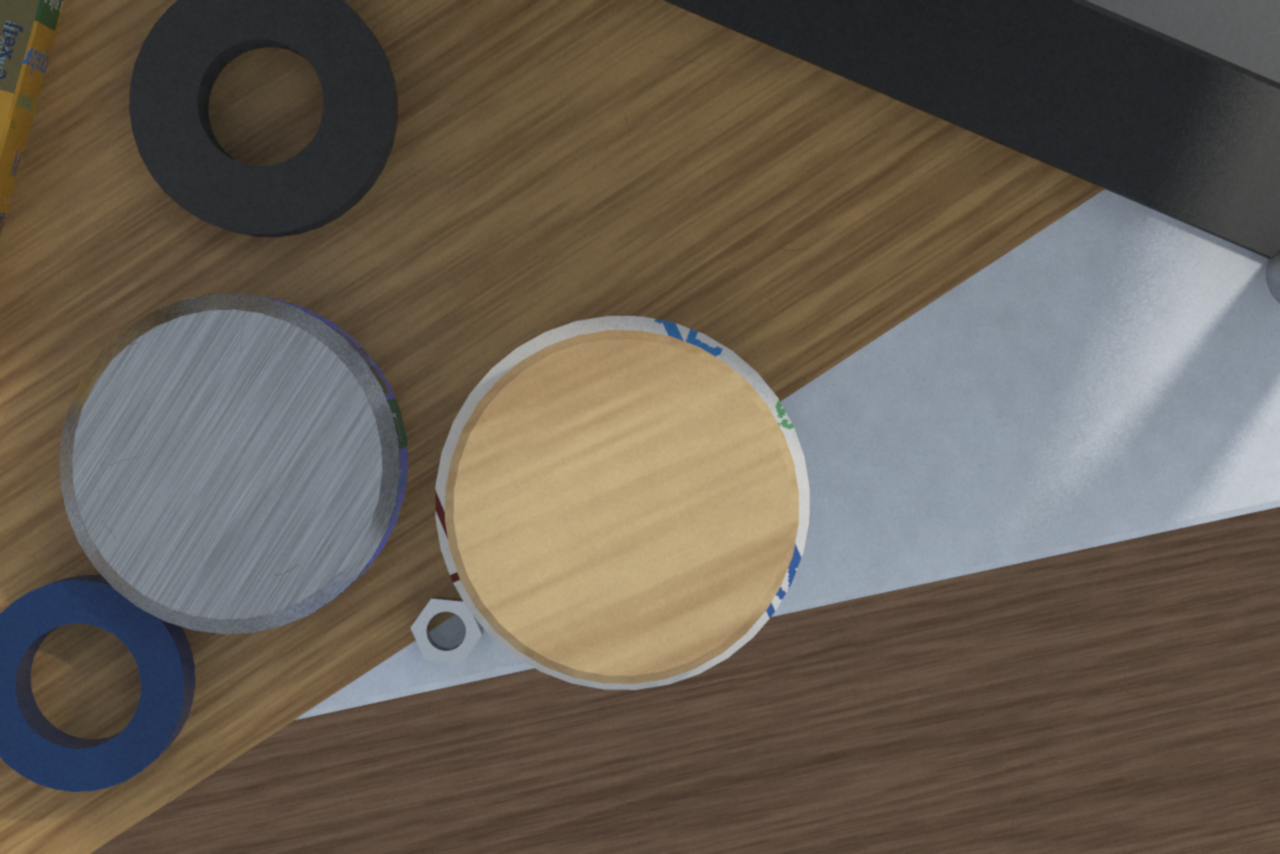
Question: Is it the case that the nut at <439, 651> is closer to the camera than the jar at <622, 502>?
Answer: no

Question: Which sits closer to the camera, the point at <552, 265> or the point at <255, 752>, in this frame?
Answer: the point at <552, 265>

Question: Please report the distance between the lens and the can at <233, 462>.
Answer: ~72.2 cm

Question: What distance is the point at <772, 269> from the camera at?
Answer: ~75.6 cm

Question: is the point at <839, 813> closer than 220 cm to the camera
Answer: yes

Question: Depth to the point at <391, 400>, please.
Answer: ~73.7 cm

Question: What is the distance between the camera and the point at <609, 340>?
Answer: ~62.4 cm

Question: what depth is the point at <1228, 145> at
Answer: ~75.0 cm

